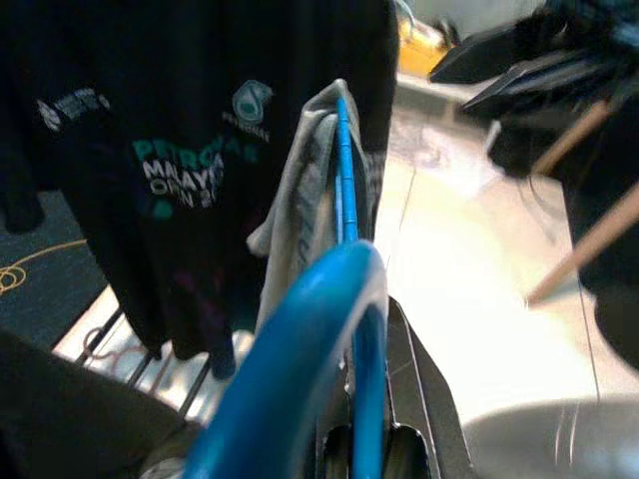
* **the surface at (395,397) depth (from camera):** 7 cm
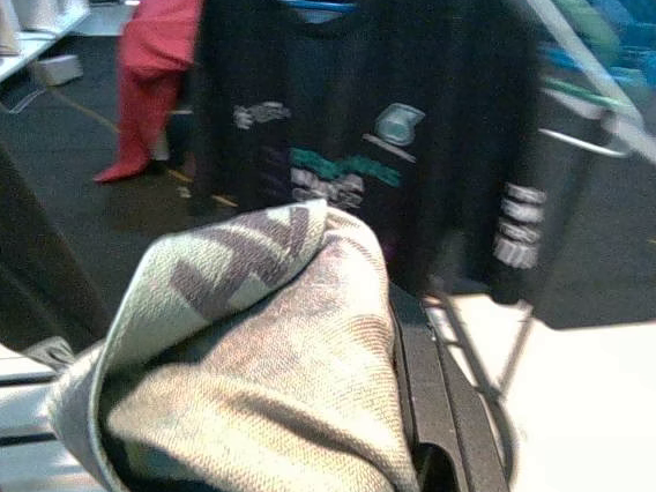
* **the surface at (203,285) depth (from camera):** 7 cm
